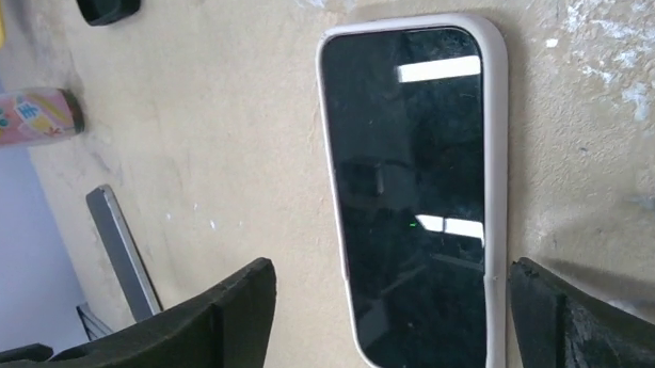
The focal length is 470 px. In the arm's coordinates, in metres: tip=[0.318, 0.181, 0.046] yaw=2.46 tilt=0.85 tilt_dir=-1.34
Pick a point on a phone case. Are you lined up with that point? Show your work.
Phone case: at (475, 25)
Where the gripper would land if lowered straight down: (437, 243)
Gap right in the picture ≈ 0.010 m
Gap up in the picture ≈ 0.071 m
Picture right, in the arm's axes = (cos(yaw), sin(yaw)) = (cos(2.46), sin(2.46)) = (-0.777, 0.630)
Picture up, in the arm's axes = (-sin(yaw), cos(yaw)) = (-0.630, -0.777)
Move = gap right * picture right + gap up * picture up = 0.010 * (-0.777, 0.630) + 0.071 * (-0.630, -0.777) = (-0.052, -0.049) m
New position = tip + move = (0.318, 0.181) + (-0.052, -0.049) = (0.266, 0.132) m
Distance to move = sqrt((-0.052)^2 + (-0.049)^2) = 0.071 m
Lined up (within 0.02 m)? 0.071 >= 0.02, so no
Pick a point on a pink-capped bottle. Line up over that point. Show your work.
Pink-capped bottle: at (29, 116)
Where the gripper would land if lowered straight down: (437, 243)
Gap right in the picture ≈ -0.396 m
Gap up in the picture ≈ -0.001 m
Picture right, in the arm's axes = (cos(yaw), sin(yaw)) = (cos(2.46), sin(2.46)) = (-0.777, 0.630)
Picture up, in the arm's axes = (-sin(yaw), cos(yaw)) = (-0.630, -0.777)
Move = gap right * picture right + gap up * picture up = -0.396 * (-0.777, 0.630) + (-0.001) * (-0.630, -0.777) = (0.308, -0.249) m
New position = tip + move = (0.318, 0.181) + (0.308, -0.249) = (0.626, -0.068) m
Distance to move = sqrt(0.308^2 + (-0.249)^2) = 0.396 m
Already lined up (within 0.02 m)? 0.396 >= 0.02, so no
